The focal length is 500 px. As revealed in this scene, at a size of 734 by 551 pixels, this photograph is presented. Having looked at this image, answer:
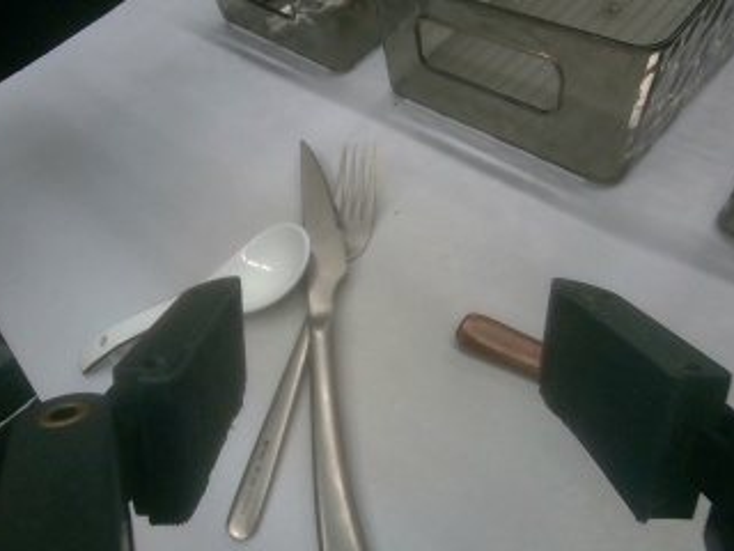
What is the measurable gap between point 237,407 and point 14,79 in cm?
47.7

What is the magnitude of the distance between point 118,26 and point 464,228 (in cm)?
38.5

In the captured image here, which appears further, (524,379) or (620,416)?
(524,379)

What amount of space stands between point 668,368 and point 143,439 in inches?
2.83

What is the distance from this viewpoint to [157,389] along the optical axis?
0.064 metres

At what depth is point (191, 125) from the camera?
13.43 inches

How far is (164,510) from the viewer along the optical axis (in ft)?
0.228

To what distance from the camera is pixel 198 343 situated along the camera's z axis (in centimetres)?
7.4

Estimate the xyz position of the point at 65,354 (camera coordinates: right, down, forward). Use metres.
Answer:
(-0.159, 0.042, 0.256)

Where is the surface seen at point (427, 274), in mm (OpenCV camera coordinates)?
(29, -1, 242)

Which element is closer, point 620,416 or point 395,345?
point 620,416

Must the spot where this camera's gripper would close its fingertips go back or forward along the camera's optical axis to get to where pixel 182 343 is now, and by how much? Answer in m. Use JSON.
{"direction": "back", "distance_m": 0.039}

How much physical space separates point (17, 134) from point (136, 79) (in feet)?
0.334

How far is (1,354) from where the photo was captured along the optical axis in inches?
44.04

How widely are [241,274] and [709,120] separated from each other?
0.822 feet

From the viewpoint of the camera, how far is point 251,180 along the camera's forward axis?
0.986 feet

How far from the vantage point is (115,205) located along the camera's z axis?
31.2 cm

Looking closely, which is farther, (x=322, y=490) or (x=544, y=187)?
(x=544, y=187)

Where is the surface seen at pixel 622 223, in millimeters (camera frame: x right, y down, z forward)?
(120, -24, 237)

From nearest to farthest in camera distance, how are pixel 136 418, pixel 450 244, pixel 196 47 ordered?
pixel 136 418, pixel 450 244, pixel 196 47

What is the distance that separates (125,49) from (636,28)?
0.386m

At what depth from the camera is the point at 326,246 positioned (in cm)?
25.1

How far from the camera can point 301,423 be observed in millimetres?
213

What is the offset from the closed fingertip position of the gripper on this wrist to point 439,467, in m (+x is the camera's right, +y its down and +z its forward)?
(0.023, 0.068, 0.082)

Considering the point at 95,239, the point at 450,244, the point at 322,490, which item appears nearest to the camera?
the point at 322,490

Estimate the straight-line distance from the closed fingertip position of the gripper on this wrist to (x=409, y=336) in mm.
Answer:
117

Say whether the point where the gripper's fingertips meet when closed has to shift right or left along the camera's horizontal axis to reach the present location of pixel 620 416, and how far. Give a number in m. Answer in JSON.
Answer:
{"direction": "right", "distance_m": 0.035}
